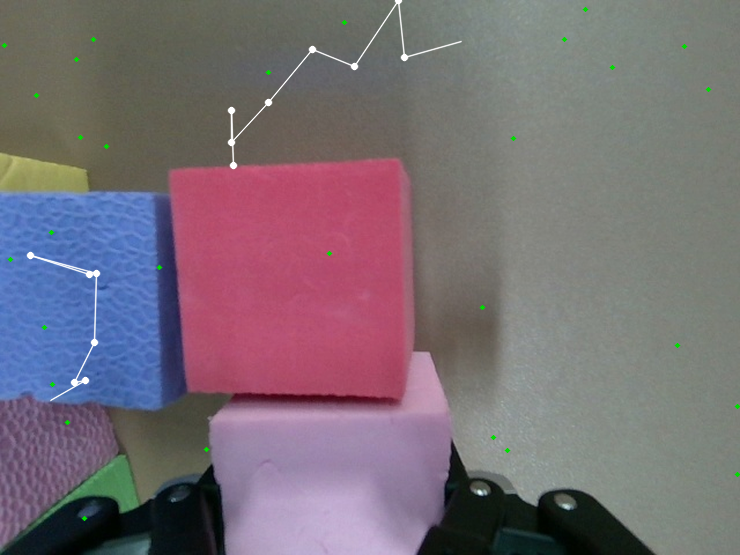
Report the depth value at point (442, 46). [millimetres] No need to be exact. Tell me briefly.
About 156 millimetres from the camera.
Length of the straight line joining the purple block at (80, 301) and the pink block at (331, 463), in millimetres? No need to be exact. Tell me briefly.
It's about 77 millimetres.
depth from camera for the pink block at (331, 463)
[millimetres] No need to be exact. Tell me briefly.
Approximately 115 millimetres.
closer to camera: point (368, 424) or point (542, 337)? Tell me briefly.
Point (368, 424) is nearer the lens.
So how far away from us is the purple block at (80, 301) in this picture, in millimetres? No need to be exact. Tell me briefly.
Looks like 115 millimetres.
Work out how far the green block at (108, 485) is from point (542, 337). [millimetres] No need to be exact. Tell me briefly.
179 millimetres
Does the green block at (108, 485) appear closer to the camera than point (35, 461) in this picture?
no
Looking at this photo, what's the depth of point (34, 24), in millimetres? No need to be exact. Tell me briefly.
It's 170 millimetres away.
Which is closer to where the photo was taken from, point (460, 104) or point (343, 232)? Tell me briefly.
point (343, 232)
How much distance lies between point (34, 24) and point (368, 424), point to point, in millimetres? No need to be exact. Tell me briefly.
194 millimetres
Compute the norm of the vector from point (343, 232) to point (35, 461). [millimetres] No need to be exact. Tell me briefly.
My estimate is 136 millimetres.
